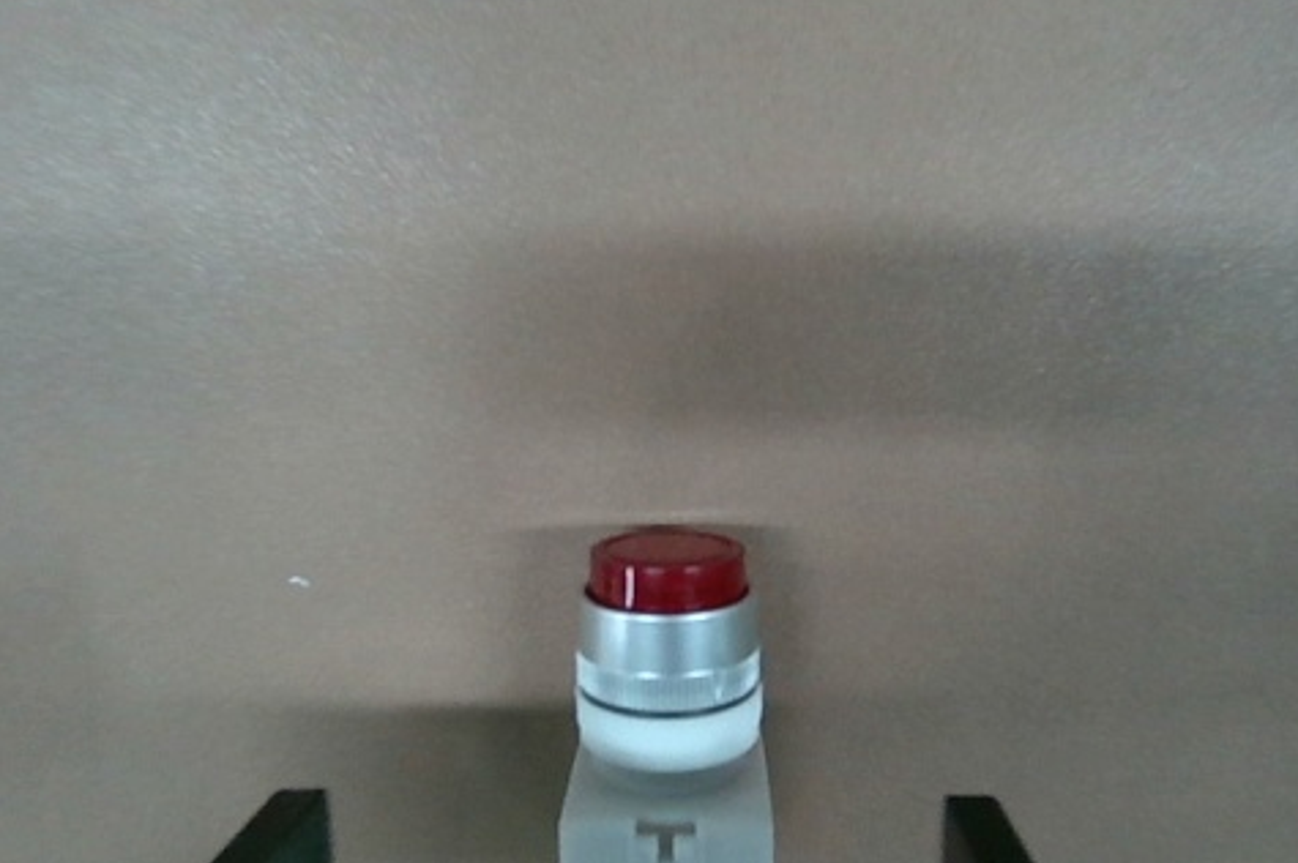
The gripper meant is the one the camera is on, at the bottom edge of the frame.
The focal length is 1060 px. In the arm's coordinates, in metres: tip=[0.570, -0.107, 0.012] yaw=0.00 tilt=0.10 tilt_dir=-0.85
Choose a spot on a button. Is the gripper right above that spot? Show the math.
Button: at (668, 746)
Going straight down, the gripper lands at: (636, 857)
Gap right in the picture ≈ 0.006 m
Gap up in the picture ≈ 0.023 m
Picture right, in the arm's axes = (cos(yaw), sin(yaw)) = (cos(0.00), sin(0.00)) = (1.000, 0.000)
Picture up, in the arm's axes = (-sin(yaw), cos(yaw)) = (0.000, 1.000)
Move = gap right * picture right + gap up * picture up = 0.006 * (1.000, 0.000) + 0.023 * (0.000, 1.000) = (0.006, 0.023) m
Target = tip + move = (0.570, -0.107) + (0.006, 0.023) = (0.576, -0.084) m
Length of the move = sqrt(0.006^2 + 0.023^2) = 0.024 m
Lined up (within 0.02 m)? 0.024 >= 0.02, so no
